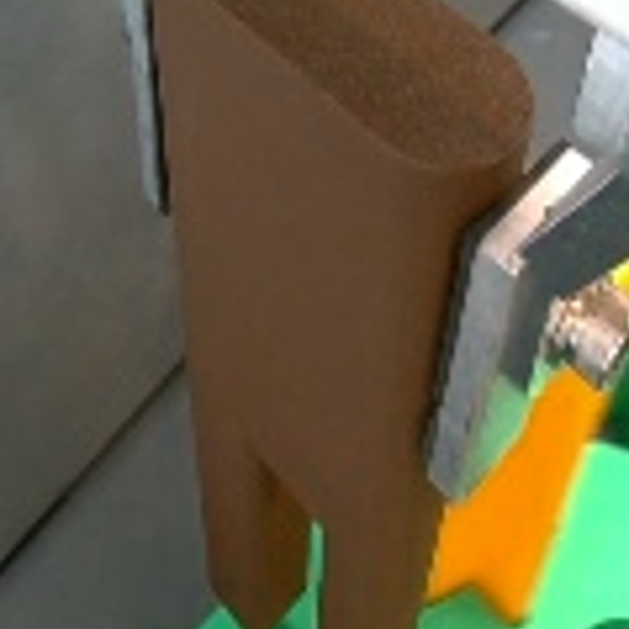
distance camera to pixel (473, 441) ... 13cm
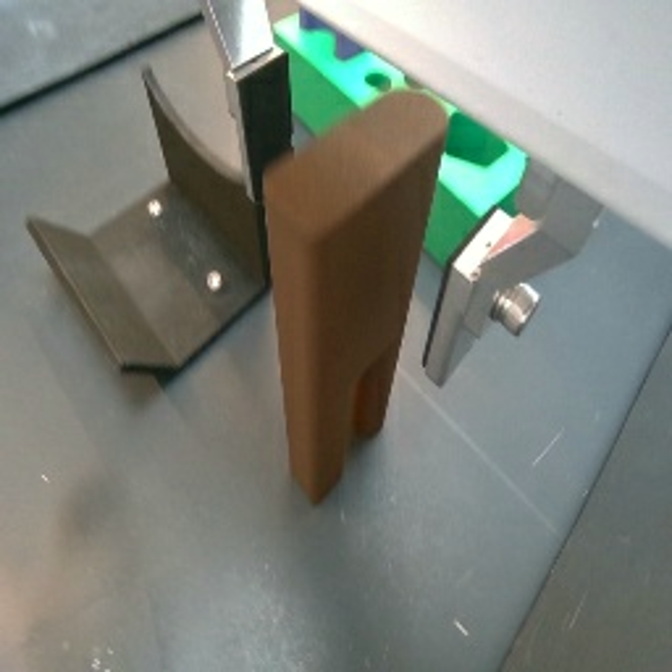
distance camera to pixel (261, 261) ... 27cm
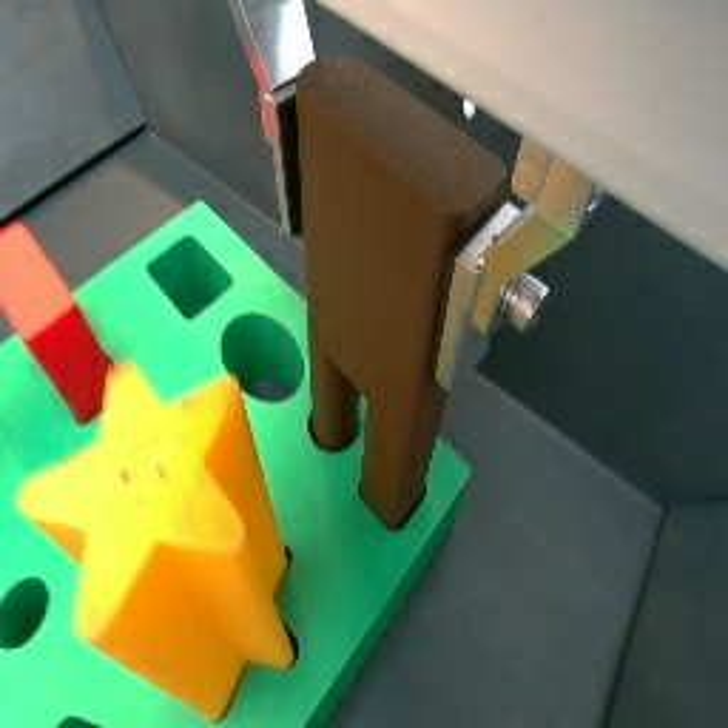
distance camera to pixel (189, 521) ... 10cm
